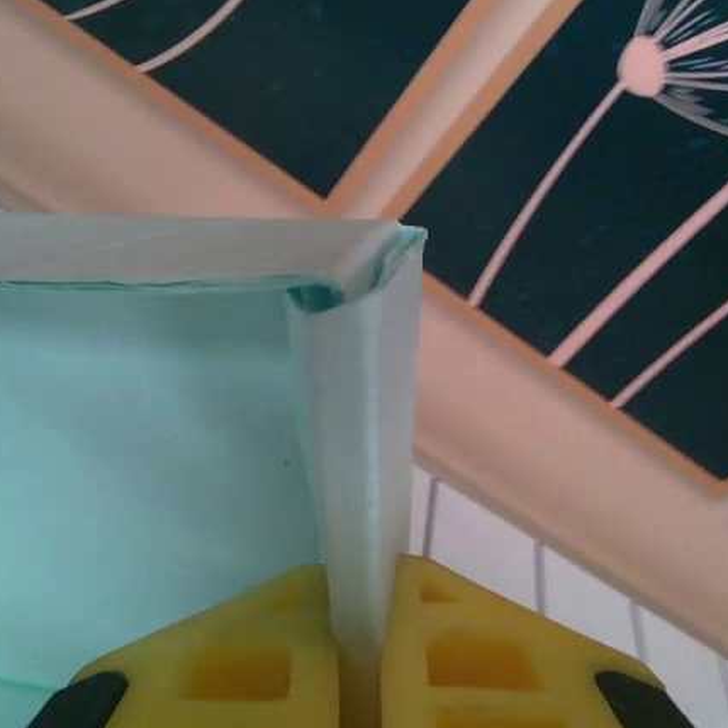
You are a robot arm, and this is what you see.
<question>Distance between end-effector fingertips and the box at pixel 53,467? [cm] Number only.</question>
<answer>8</answer>
